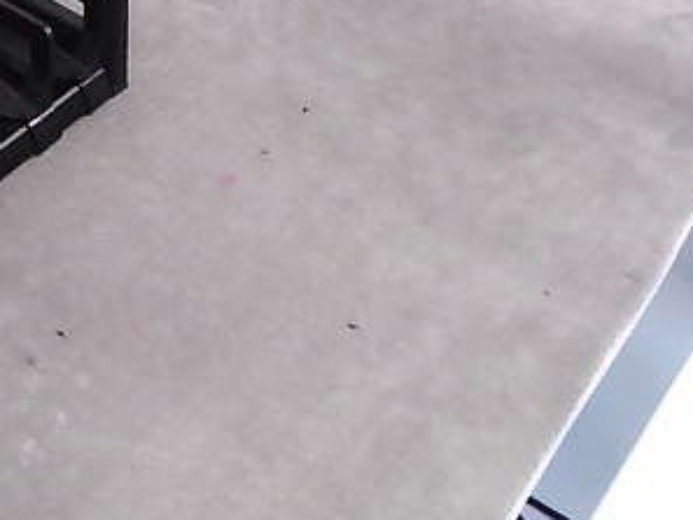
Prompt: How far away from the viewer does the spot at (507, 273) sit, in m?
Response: 0.655 m

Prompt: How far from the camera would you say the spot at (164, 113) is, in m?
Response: 0.697 m

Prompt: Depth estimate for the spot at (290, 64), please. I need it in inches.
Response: 29.6 in

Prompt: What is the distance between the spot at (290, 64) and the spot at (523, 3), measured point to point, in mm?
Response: 201 mm

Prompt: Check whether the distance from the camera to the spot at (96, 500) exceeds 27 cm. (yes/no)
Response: yes

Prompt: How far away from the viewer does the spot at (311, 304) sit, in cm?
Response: 61.0 cm

